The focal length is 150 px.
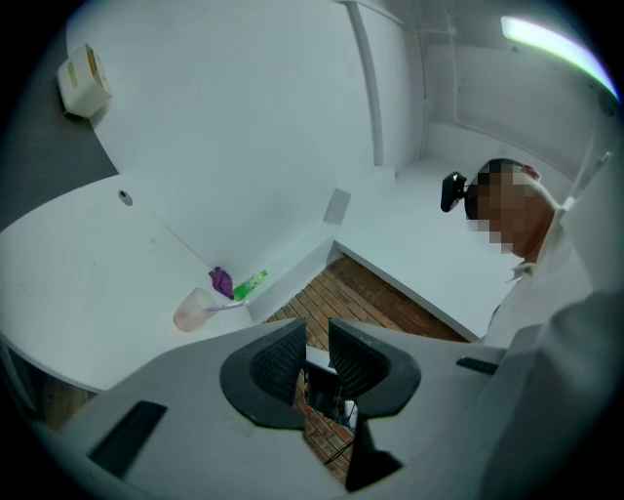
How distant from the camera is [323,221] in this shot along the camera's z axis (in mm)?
992

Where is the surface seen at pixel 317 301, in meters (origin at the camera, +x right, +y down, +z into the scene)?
(0.020, 0.319, 0.847)

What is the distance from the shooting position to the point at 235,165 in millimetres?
510

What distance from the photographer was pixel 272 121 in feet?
1.646

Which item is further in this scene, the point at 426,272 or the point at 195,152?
the point at 426,272

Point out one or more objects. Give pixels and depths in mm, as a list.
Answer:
- purple cloth (221, 281): 604 mm
- green bottle (250, 283): 680 mm

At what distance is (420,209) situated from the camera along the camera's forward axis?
2.932ft

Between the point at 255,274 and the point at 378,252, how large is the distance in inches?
26.26

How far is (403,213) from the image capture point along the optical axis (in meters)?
0.915

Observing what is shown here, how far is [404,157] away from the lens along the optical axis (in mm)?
1163

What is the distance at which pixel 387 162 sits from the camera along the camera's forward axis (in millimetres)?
1042

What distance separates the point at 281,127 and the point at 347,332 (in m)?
0.759

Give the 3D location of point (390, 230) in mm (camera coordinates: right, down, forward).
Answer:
(474, -104, 851)

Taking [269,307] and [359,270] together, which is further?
[359,270]

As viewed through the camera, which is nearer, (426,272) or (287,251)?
(426,272)

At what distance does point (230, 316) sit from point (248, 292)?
0.189 metres

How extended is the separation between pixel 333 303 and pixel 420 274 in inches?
19.17

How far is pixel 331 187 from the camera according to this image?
0.897 meters
